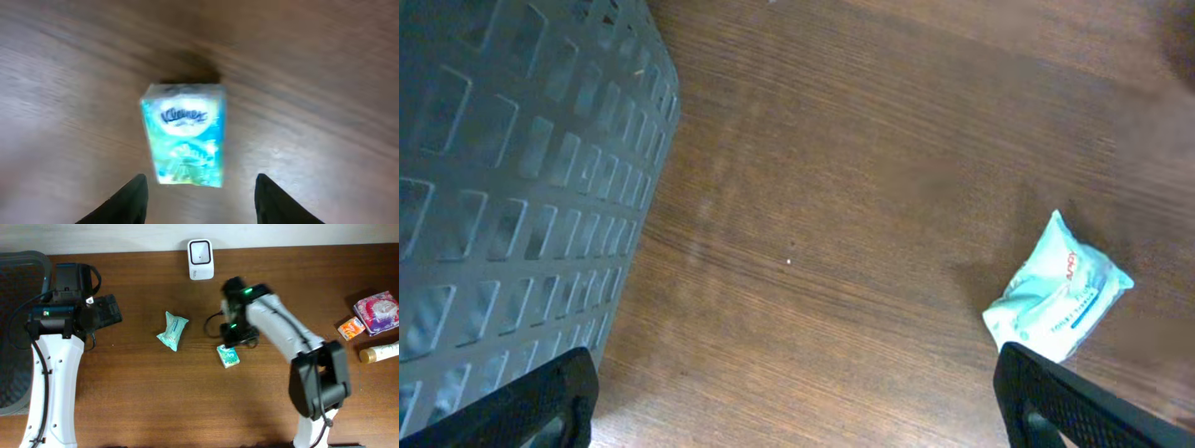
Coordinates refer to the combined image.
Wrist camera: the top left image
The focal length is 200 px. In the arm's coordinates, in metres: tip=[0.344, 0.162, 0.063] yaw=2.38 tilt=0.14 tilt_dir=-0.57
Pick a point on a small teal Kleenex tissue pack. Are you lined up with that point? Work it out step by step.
Small teal Kleenex tissue pack: at (184, 135)
Where the gripper would land: (207, 133)
Offset right in the image ≈ -0.016 m
Offset up in the image ≈ -0.002 m
Image right, in the arm's axes = (cos(yaw), sin(yaw)) = (cos(2.38), sin(2.38)) = (-0.724, 0.690)
Image up, in the arm's axes = (-sin(yaw), cos(yaw)) = (-0.690, -0.724)
Move = offset right × image right + offset up × image up = -0.016 × (-0.724, 0.690) + (-0.002) × (-0.690, -0.724) = (0.013, -0.010) m
New position = tip + move = (0.344, 0.162) + (0.013, -0.010) = (0.357, 0.152) m
Length of the move = √(0.013² + (-0.010)²) = 0.016 m
Lined up (within 0.02 m)? 0.016 < 0.02, so yes
